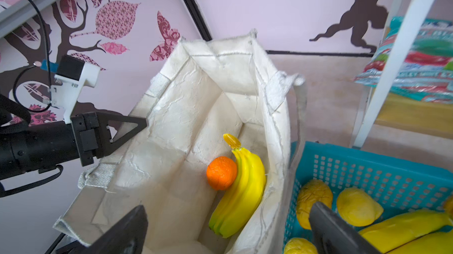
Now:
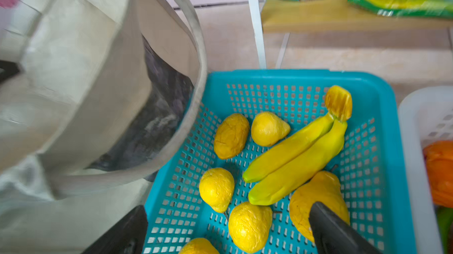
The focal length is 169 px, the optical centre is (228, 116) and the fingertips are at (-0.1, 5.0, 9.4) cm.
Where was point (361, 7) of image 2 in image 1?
out of view
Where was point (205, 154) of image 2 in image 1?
[288, 221]
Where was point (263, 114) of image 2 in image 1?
[354, 191]
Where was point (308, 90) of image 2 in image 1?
[418, 184]
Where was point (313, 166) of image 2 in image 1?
out of view
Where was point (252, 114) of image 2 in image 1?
[335, 183]
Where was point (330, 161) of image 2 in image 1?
out of view
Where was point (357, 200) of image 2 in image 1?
out of view
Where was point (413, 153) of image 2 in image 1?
out of view
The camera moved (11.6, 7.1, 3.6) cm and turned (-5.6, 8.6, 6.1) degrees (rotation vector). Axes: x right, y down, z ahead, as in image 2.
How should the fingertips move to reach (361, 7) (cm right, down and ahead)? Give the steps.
In image 1: out of view, so can't triangulate
Estimated depth ≈ 17.6 cm
Right of the camera ≈ 14.0 cm
Down from the camera ≈ -10.7 cm
Offset = (right, down, depth) − fingertips = (14.0, -10.7, 17.6) − (-0.1, 5.0, 9.4) = (14.1, -15.7, 8.2) cm
Would closing now pinch that exact spot? no
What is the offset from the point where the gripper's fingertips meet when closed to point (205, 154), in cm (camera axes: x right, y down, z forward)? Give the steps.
In image 1: (288, 221)
Lens distortion: small
Corrected for the turn = (288, 221) rotated by (5.6, -8.6, -6.1) degrees = (267, 191)
Shift in x = 267 − 205 = 62 px
Pixels from centre = 267 − 228 = 39 px
Depth = (focal length × move right − pixels from centre × move ahead) ÷ shift = (169 × 11.6 − 39 × 3.6) ÷ 62 = (1960.4 − 140.4) ÷ 62 = 1820 ÷ 62 = 29.4 cm
Right of the camera ≈ -4.0 cm
Down from the camera ≈ 6.3 cm
Offset = (right, down, depth) − fingertips = (-4.0, 6.3, 29.4) − (-0.1, 5.0, 9.4) = (-3.9, 1.3, 20.0) cm
Would closing now pinch that exact spot? no
